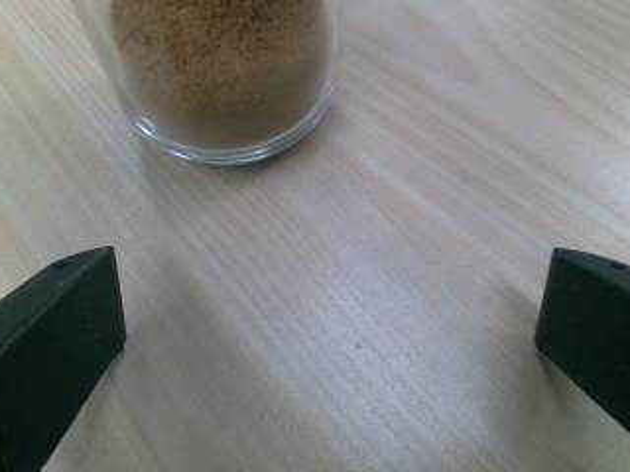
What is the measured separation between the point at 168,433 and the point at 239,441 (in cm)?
1.0

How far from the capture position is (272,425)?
0.203 feet

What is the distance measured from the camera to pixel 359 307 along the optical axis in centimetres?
7.1

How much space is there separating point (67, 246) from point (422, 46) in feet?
0.286

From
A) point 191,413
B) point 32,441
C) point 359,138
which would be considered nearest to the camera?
point 32,441

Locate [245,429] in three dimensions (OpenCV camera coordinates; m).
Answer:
(-0.010, 0.028, 0.061)

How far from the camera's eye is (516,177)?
85mm

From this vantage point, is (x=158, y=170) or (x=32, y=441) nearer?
(x=32, y=441)

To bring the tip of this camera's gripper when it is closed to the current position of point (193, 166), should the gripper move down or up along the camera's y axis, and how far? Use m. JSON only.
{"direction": "up", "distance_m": 0.020}

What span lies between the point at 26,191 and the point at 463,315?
8.2 cm

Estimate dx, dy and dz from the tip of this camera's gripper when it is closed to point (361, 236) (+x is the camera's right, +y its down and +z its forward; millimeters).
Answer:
(6, -6, -36)

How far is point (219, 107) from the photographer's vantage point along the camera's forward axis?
0.066 meters

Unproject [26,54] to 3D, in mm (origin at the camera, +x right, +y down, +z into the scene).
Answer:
(-66, -42, 94)

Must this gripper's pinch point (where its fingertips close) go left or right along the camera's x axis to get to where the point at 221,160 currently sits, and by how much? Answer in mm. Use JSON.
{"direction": "left", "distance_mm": 19}

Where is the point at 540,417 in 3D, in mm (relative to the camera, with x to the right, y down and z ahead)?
(33, 27, 65)

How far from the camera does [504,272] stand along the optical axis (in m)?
0.075

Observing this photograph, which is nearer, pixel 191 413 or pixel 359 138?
pixel 191 413

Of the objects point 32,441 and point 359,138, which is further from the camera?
point 359,138

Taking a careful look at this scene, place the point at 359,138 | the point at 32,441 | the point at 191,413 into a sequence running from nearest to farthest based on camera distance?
the point at 32,441 → the point at 191,413 → the point at 359,138

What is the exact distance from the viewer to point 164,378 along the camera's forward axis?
6.4 centimetres

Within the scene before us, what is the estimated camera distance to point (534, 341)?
7.0 centimetres

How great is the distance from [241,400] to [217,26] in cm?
5.6

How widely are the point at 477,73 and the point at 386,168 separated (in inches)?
1.37

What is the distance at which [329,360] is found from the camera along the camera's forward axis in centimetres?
6.7

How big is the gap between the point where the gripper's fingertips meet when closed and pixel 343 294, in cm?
4.1

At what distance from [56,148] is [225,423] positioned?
0.206 ft

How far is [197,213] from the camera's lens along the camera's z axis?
0.077 meters
